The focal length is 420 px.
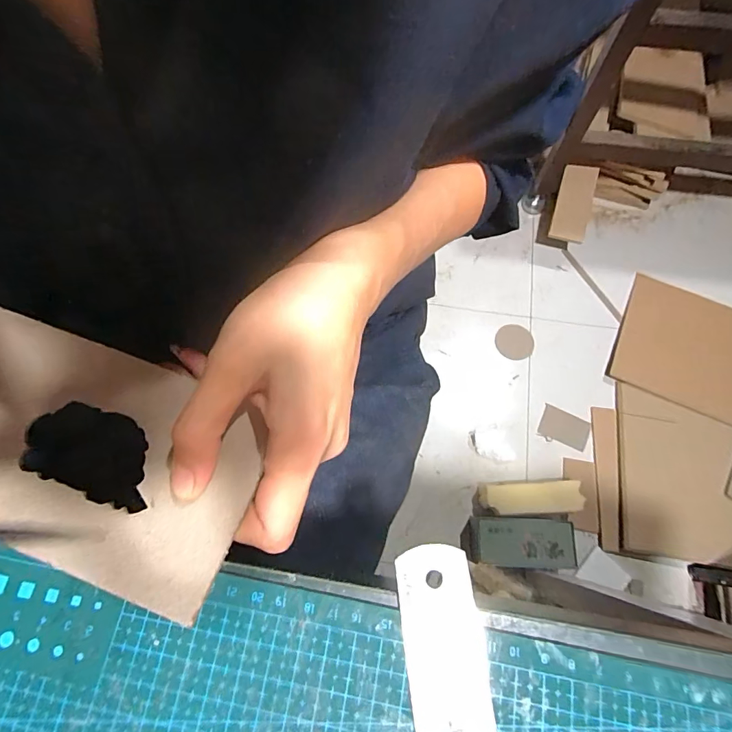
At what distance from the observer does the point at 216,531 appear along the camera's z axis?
171 mm

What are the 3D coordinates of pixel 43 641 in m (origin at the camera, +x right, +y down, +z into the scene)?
(-0.122, 0.104, 0.160)

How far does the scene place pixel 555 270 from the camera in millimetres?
1101

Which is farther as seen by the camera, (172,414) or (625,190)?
(625,190)

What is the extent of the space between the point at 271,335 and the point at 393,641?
0.13 meters

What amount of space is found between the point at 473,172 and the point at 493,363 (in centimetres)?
77.6

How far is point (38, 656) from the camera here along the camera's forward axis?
158 millimetres

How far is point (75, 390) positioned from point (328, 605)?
5.84 inches

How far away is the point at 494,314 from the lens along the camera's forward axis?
1066 millimetres

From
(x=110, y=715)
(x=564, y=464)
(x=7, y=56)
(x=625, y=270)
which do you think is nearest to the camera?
(x=110, y=715)

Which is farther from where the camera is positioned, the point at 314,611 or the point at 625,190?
the point at 625,190

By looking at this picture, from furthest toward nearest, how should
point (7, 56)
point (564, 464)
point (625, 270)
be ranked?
point (625, 270) > point (564, 464) > point (7, 56)

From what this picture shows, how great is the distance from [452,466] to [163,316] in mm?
789

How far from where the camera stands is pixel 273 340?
175 mm

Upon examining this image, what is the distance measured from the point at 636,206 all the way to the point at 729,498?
2.534ft

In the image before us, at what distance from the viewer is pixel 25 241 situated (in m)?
0.22

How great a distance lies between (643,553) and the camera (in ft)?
2.75

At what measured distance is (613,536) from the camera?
863mm

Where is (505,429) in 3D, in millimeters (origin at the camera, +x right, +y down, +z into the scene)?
(315, 143, 950)

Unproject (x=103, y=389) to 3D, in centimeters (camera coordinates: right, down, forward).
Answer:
(-12.1, 1.1, 19.4)

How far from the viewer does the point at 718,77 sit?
4.372ft

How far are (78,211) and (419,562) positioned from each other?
0.806 ft

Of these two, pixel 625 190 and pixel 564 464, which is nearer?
pixel 564 464
